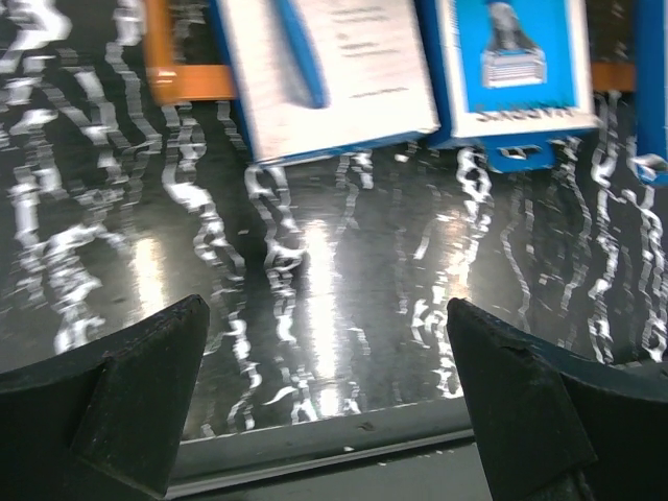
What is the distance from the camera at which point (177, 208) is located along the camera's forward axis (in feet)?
0.911

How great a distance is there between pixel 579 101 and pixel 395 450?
0.294m

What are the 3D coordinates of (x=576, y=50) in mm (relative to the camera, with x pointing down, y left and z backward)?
(-138, -163, -272)

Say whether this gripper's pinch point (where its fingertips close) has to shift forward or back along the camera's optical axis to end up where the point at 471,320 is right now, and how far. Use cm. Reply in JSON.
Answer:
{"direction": "back", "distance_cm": 2.2}

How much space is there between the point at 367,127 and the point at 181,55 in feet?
0.455

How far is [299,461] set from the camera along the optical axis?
315mm

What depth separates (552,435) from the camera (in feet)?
0.267

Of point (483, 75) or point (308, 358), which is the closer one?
point (483, 75)

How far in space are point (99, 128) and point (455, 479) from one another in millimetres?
379

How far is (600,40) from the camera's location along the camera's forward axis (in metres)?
0.345

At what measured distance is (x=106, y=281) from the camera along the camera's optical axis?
27.0cm

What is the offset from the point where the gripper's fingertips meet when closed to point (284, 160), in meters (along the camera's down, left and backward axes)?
(-0.075, 0.028, -0.090)

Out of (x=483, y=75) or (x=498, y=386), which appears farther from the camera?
(x=483, y=75)

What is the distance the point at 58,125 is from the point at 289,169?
150 mm

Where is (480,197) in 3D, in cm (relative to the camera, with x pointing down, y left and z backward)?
(-4.6, -11.8, -32.9)

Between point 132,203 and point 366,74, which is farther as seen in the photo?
point 132,203

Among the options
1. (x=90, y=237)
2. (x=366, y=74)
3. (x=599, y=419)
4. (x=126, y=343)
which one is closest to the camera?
(x=599, y=419)

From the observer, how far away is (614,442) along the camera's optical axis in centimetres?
6.4

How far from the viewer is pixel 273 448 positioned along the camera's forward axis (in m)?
0.307

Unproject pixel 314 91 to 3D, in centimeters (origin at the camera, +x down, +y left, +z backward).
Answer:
(-9.3, 1.2, -23.2)

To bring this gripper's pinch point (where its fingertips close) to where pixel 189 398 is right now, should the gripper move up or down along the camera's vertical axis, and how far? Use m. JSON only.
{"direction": "down", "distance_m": 0.026}

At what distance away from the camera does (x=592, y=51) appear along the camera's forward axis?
34.3cm

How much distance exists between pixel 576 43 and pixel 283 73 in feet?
0.662

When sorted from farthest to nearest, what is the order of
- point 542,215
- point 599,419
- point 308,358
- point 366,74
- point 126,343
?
point 542,215 → point 308,358 → point 366,74 → point 126,343 → point 599,419

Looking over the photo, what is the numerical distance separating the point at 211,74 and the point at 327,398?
0.240 m

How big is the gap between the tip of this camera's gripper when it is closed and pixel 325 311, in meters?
0.158

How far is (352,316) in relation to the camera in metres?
0.311
